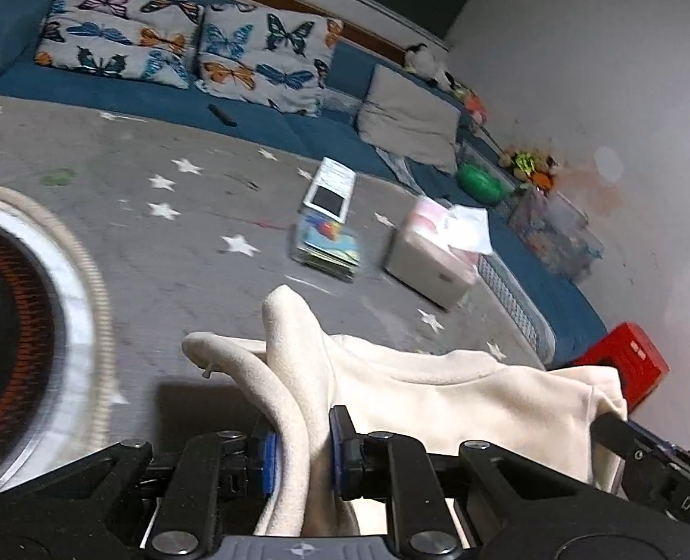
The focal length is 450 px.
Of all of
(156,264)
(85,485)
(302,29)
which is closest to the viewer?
(85,485)

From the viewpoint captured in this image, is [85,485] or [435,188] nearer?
[85,485]

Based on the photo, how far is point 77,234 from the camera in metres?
0.28

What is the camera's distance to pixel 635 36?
67.93 inches

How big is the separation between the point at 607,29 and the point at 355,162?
173.1 centimetres

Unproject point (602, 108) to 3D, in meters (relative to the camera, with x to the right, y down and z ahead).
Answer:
(1.367, -0.913, 1.925)

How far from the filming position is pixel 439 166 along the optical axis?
2.20 meters

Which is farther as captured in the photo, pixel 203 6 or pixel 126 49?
pixel 203 6

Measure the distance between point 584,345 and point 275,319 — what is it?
173.5 centimetres

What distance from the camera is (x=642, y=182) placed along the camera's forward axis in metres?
1.75

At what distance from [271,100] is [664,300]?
1.93 metres

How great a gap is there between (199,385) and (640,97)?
7.889 ft

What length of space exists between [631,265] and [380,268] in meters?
1.87

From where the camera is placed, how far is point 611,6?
181.9cm

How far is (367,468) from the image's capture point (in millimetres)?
103

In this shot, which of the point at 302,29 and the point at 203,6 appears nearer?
the point at 203,6

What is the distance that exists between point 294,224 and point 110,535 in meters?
0.39

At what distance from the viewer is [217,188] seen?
0.41 m

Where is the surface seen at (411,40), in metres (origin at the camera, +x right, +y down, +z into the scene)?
(0.469, -1.586, 2.615)

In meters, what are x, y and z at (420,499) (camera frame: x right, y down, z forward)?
(0.014, 0.040, 0.073)

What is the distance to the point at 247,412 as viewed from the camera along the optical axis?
24.4 centimetres

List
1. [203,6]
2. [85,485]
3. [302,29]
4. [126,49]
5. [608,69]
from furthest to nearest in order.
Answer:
1. [608,69]
2. [302,29]
3. [203,6]
4. [126,49]
5. [85,485]

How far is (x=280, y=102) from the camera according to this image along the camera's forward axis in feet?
5.81
